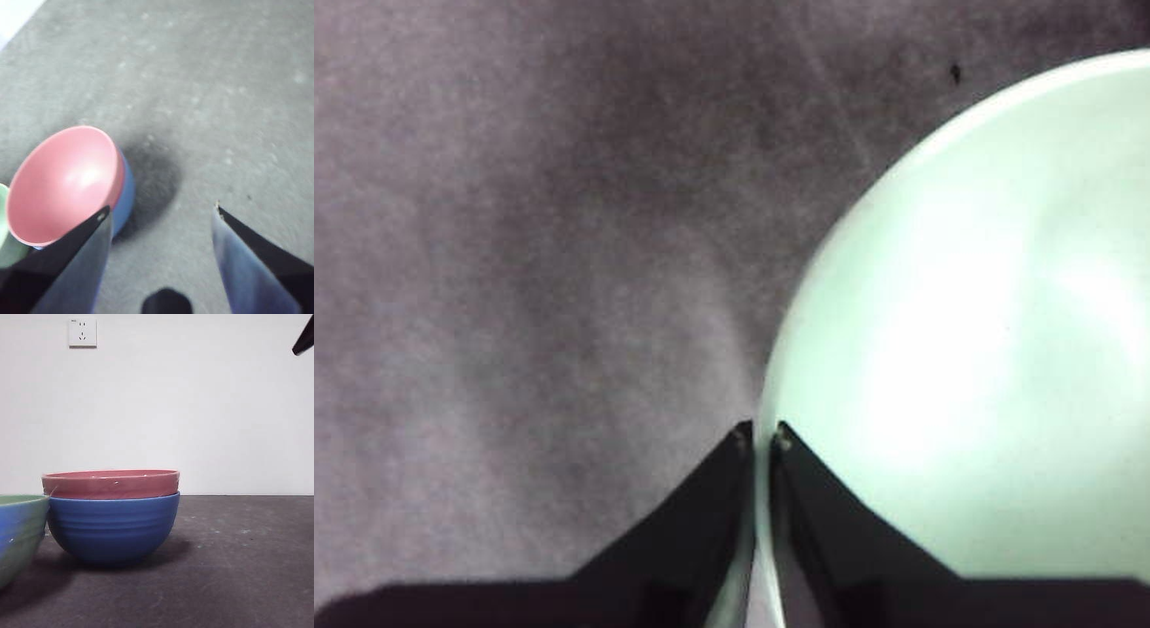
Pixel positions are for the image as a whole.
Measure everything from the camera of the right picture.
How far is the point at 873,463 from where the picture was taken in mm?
155

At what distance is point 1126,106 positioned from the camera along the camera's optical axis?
0.407ft

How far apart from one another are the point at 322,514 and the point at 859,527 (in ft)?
0.522

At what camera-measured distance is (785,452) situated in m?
0.115

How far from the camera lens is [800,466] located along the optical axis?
11.0 centimetres

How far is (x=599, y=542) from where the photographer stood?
19.2cm

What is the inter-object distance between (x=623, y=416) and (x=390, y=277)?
0.224 feet

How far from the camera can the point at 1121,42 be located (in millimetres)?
179

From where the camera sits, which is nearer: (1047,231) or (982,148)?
(982,148)

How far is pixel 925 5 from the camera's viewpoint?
177 millimetres

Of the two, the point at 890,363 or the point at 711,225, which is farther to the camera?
the point at 711,225

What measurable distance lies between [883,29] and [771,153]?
4.3 cm

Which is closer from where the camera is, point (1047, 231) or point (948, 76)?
point (1047, 231)

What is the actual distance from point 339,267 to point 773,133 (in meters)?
0.115

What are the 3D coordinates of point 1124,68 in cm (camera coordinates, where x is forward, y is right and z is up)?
(11.0, 6.3, 4.0)

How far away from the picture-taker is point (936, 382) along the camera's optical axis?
0.166m

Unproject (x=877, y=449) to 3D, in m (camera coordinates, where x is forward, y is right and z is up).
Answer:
(0.157, 0.033, -0.031)
